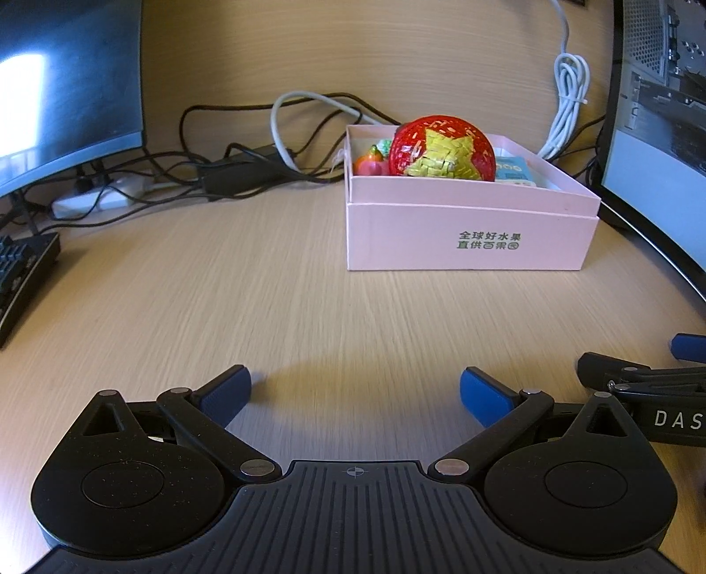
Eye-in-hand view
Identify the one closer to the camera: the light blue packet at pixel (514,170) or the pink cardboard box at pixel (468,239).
pink cardboard box
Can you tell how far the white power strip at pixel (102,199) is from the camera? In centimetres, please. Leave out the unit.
34.3
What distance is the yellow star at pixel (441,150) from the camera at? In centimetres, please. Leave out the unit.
20.0
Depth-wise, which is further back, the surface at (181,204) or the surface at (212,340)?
surface at (181,204)
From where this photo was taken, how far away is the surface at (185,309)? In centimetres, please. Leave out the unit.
19.9
